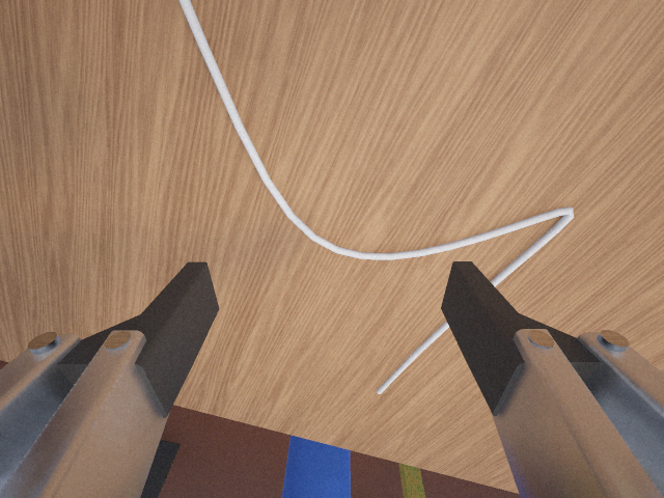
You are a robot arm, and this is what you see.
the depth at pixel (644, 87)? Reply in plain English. Pixel (644, 87) lies at roughly 131 mm from the camera.
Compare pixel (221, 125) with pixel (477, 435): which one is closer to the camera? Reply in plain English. Looking at pixel (221, 125) and pixel (477, 435), the camera sits closer to pixel (221, 125).
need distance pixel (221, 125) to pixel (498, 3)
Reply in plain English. Pixel (498, 3) lies at a distance from pixel (221, 125) of about 131 mm.
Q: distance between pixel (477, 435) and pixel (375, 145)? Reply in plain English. Between pixel (477, 435) and pixel (375, 145), the distance is 303 mm.
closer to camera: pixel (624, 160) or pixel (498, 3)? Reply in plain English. Of pixel (624, 160) and pixel (498, 3), the one in front from the camera's view is pixel (498, 3).
